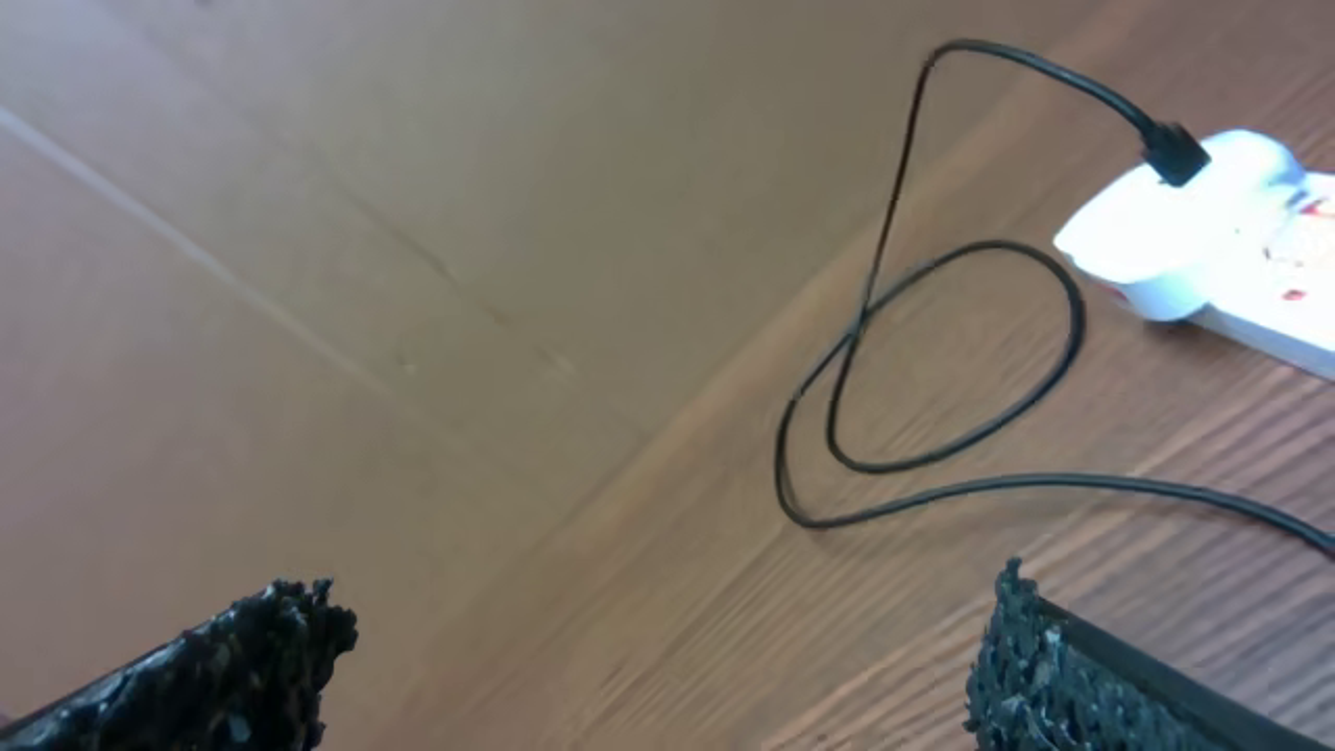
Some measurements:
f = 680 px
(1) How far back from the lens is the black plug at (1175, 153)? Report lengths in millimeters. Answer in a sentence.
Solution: The black plug at (1175, 153) lies at roughly 238 millimeters from the camera.
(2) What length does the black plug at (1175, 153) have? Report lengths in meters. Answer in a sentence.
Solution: Measured end to end, the black plug at (1175, 153) is approximately 0.023 meters.
